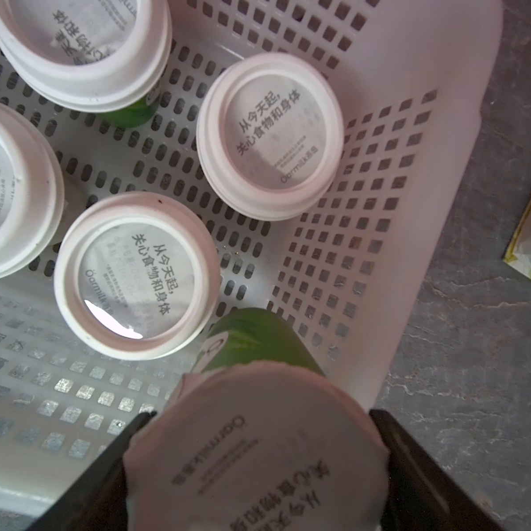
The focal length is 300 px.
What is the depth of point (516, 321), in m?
0.27
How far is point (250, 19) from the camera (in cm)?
18.4
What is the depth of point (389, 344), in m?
0.13
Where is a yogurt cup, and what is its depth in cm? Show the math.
Pixel: (271, 118)
Endpoints: (203, 167), (339, 107)
Apparent span = sqrt((339 - 203)^2 + (167 - 107)^2) = 149 px
Physical span: about 6.9 cm
Depth = focal length * physical span / apparent span = 300 * 6.9 / 149 = 13.9 cm
